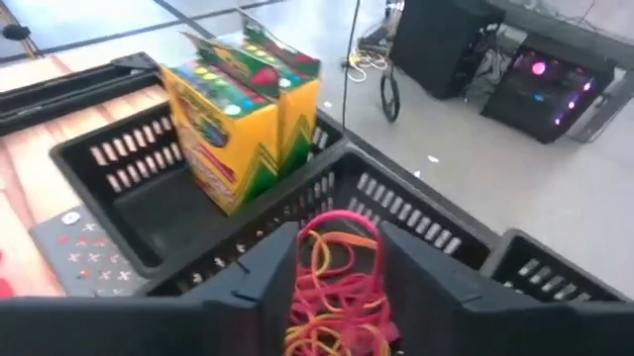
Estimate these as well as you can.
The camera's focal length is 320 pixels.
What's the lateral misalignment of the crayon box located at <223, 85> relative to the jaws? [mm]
Roughly 59 millimeters left for the crayon box located at <223, 85>.
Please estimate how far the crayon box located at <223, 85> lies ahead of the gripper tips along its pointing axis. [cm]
That'd be 8.1 centimeters.
